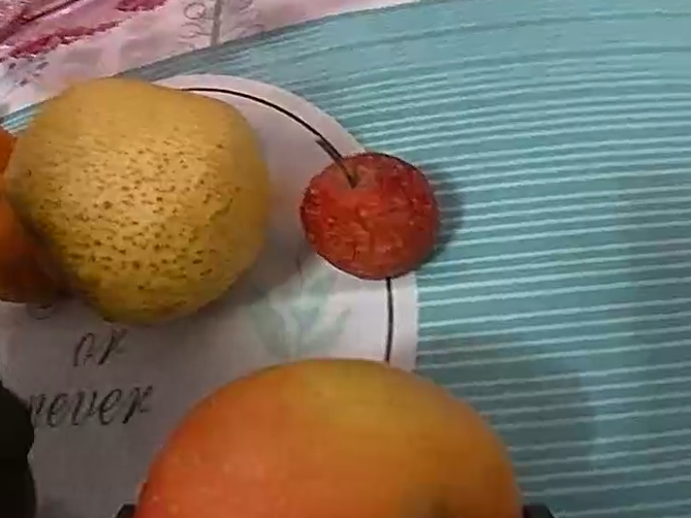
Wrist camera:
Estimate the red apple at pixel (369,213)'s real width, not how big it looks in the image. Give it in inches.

It measures about 1.3 inches.

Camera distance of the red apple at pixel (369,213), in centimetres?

Around 14.9 centimetres.

